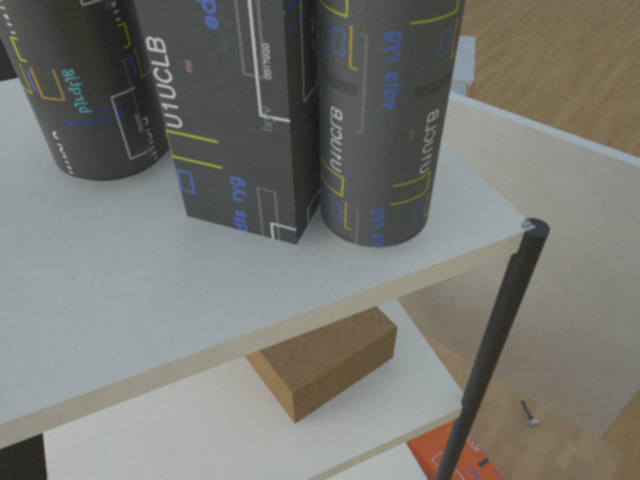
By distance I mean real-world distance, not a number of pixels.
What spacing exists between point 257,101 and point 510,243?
0.142 meters

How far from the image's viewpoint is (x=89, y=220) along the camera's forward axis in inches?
10.89

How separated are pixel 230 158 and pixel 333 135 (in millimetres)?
47

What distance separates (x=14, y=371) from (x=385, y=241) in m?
0.162

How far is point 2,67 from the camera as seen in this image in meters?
0.787

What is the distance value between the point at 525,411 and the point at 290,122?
0.693 meters

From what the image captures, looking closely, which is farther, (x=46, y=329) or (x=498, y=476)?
(x=498, y=476)

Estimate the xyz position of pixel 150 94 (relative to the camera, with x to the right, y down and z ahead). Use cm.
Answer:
(-8.7, -7.5, 28.3)

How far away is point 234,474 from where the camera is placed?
0.359 m

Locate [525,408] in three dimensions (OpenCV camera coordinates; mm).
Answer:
(287, 236, 771)

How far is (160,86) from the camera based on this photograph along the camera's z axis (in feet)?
0.738

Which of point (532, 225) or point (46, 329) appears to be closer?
point (46, 329)

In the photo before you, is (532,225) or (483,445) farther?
(483,445)

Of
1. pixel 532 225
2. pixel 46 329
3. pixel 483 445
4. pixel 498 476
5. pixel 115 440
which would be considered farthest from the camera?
pixel 483 445

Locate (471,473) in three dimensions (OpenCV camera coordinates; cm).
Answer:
(17.7, 27.3, 64.4)

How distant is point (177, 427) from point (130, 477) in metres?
0.042

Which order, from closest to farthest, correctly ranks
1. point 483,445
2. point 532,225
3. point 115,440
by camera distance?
point 532,225 → point 115,440 → point 483,445

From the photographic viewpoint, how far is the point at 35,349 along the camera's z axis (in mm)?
223

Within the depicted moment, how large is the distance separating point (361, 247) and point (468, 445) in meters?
0.501

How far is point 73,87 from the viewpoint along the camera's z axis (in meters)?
0.255

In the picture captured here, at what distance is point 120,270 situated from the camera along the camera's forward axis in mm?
253

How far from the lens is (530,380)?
115.6 cm

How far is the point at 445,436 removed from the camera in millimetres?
676
